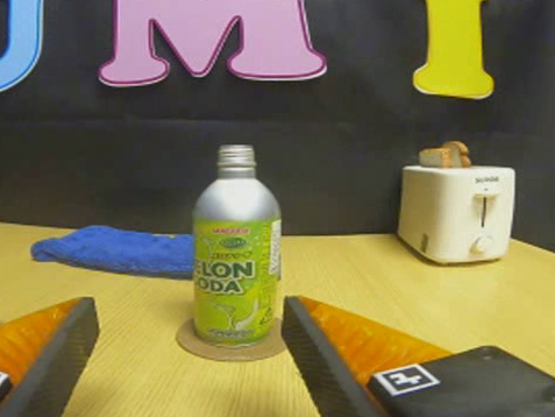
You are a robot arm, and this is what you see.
Quick one: depth of point (175, 117)? Round it.
Answer: 56 centimeters.
Camera-to-point (301, 340) range? Round it.
Answer: 13 centimeters.
Please report the distance between the lens and point (37, 266). Round it.
Answer: 43 centimeters.
Point (324, 317) further away than point (335, 58)? True or false?
Answer: False.
Can you estimate how far point (175, 117) is from point (2, 297)? Round it.
Answer: 40 centimeters.
From this vantage point, how far off is point (139, 128)? Round it.
Answer: 56 centimeters.
Work out how far point (2, 297) is from the camera's viewpoint. Round it.
Answer: 32 centimeters.
